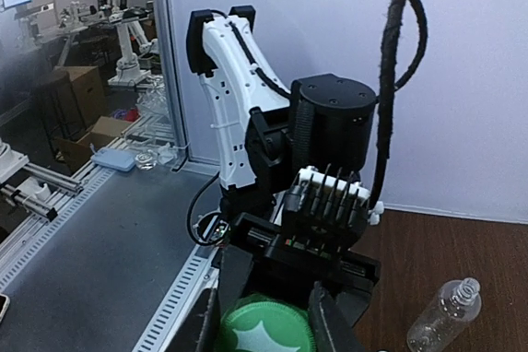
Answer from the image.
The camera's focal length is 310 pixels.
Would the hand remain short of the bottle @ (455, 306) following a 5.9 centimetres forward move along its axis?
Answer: yes
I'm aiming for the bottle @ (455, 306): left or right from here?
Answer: Right, I think.
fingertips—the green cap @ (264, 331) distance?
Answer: The green cap @ (264, 331) is 12 millimetres away.
